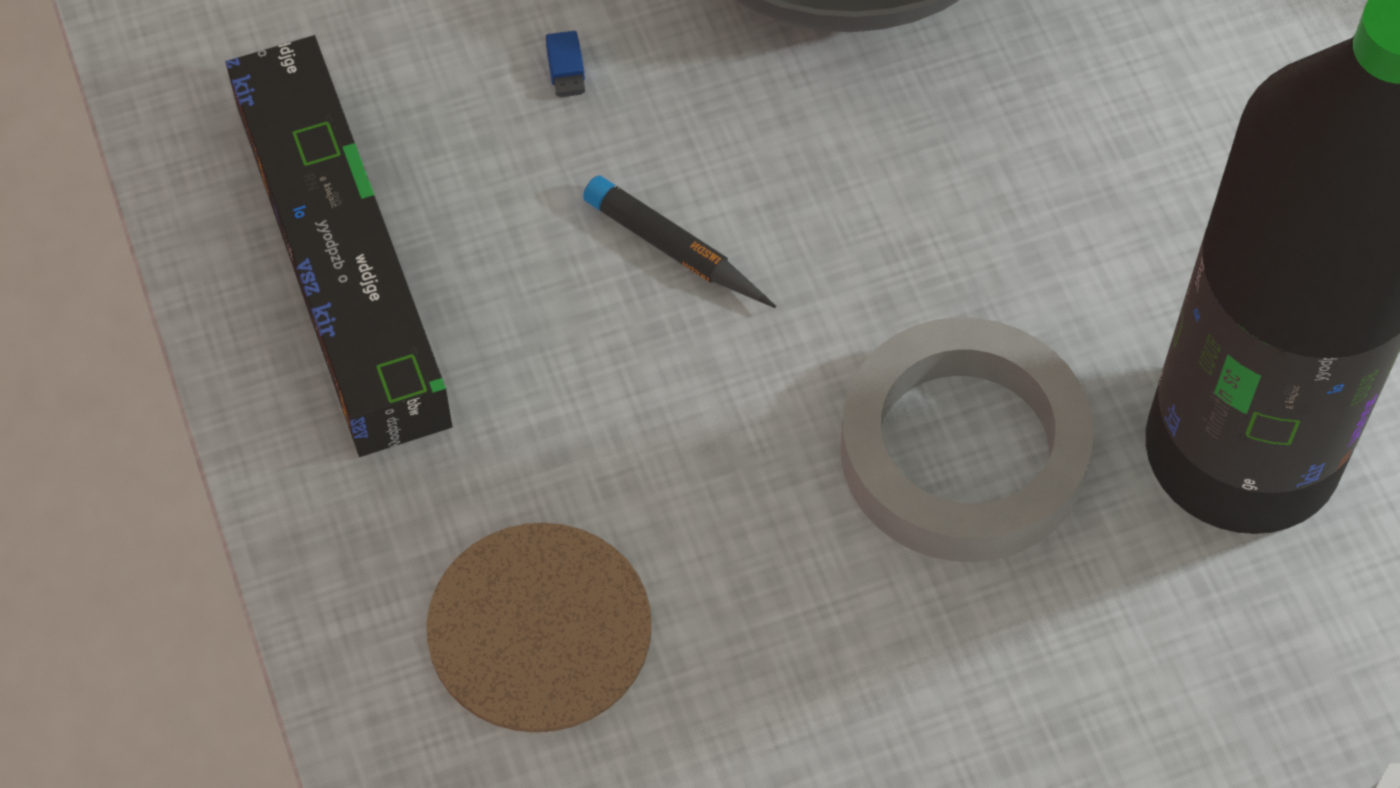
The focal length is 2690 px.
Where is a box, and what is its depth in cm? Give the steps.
Pixel: (339, 247)
Opposite edges: (291, 260), (386, 227)
Size in the image = sqrt((386 - 291)**2 + (260 - 227)**2) = 101 px
Actual size ~ 4.5 cm
Depth = focal length * actual size / size in the image = 2690 * 4.5 / 101 = 119.9 cm
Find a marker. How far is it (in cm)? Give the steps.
Pixel: (669, 237)
Opposite edges: (587, 184), (775, 306)
Size in the image = sqrt((775 - 587)**2 + (306 - 184)**2) = 224 px
Actual size ~ 10.6 cm
Depth = focal length * actual size / size in the image = 2690 * 10.6 / 224 = 127.3 cm
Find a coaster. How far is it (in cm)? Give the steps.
Pixel: (539, 627)
Opposite edges: (427, 628), (651, 628)
Size in the image = 651 - 427 = 224 px
Actual size ~ 9.5 cm
Depth = focal length * actual size / size in the image = 2690 * 9.5 / 224 = 114.1 cm
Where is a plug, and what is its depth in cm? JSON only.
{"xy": [565, 63], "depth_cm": 127.9}
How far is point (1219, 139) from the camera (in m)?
1.27
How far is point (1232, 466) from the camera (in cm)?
112.5
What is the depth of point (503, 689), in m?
1.13
